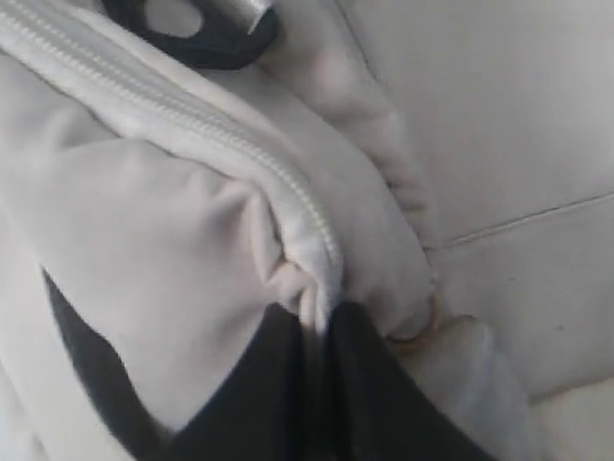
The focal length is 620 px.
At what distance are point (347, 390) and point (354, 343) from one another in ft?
0.038

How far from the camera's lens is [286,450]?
2.85 inches

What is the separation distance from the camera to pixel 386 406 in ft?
0.270

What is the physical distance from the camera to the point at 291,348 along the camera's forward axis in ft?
0.325

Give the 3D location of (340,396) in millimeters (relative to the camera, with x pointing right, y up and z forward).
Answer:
(5, -22, 85)

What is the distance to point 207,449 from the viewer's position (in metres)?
0.073

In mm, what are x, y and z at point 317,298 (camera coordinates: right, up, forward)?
(2, -12, 113)

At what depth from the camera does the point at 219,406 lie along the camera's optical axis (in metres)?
0.083

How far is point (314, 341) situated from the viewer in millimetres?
105

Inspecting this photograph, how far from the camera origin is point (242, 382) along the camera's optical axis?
89mm

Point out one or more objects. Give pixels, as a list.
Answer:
- black D-ring (191, 29)

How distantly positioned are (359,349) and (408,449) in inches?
1.00

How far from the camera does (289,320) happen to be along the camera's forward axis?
0.108 m
